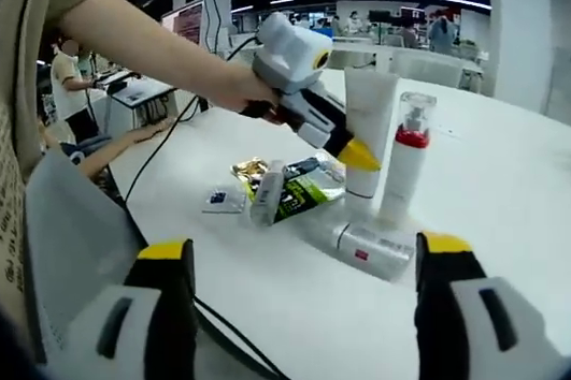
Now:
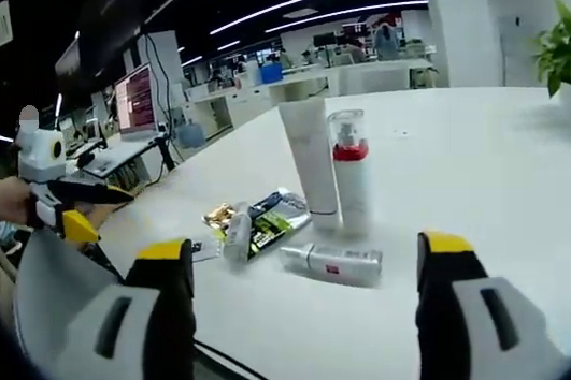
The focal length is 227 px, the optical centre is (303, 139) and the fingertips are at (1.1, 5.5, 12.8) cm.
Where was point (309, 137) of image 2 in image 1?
[371, 111]
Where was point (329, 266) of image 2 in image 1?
[359, 250]
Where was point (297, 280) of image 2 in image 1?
[321, 257]
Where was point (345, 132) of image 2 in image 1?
[413, 116]
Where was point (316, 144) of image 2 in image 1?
[378, 120]
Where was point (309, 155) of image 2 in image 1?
[365, 129]
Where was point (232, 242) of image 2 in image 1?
[261, 201]
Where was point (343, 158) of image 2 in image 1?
[404, 141]
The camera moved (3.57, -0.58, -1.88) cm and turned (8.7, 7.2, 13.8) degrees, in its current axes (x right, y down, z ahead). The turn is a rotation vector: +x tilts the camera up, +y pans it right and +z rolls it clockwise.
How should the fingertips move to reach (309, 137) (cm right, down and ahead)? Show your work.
Same point in image 1: (371, 111)
Lens distortion: too large to triangulate
Estimated depth ≈ 26.6 cm
Right of the camera ≈ 0.6 cm
Down from the camera ≈ -0.1 cm
Offset = (right, down, depth) − fingertips = (0.6, -0.1, 26.6) − (1.1, 5.5, 12.8) = (-0.5, -5.6, 13.8) cm
Between the fingers? no
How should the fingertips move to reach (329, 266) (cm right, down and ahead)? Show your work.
Same point in image 1: (359, 250)
Lens distortion: too large to triangulate
Estimated depth ≈ 22.3 cm
Right of the camera ≈ 2.9 cm
Down from the camera ≈ 14.2 cm
Offset = (right, down, depth) − fingertips = (2.9, 14.2, 22.3) − (1.1, 5.5, 12.8) = (1.8, 8.7, 9.5) cm
Between the fingers? no
